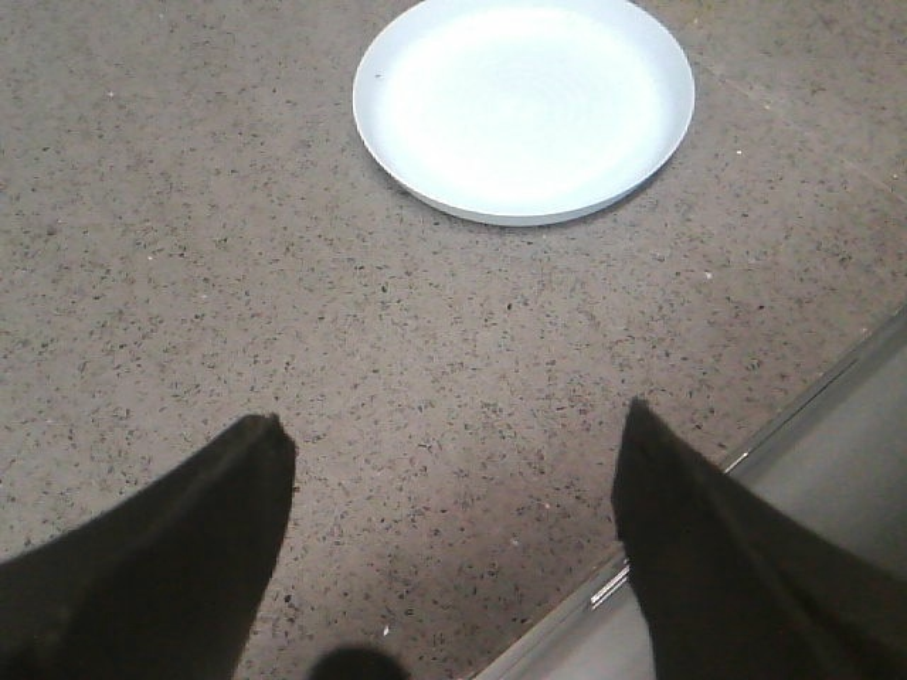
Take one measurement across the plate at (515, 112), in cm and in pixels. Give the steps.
True span ≈ 17.8 cm
Edges: (355, 113), (690, 113)
Apparent span = 690 − 355 = 335 px
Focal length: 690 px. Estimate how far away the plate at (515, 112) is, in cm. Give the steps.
Distance = focal length × true span / apparent span = 690 × 17.8 / 335 = 36.7 cm
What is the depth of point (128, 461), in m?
0.299
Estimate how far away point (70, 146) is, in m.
0.399
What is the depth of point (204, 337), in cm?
32.8
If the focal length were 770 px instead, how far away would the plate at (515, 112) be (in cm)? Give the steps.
Distance = focal length × true span / apparent span = 770 × 17.8 / 335 = 40.9 cm
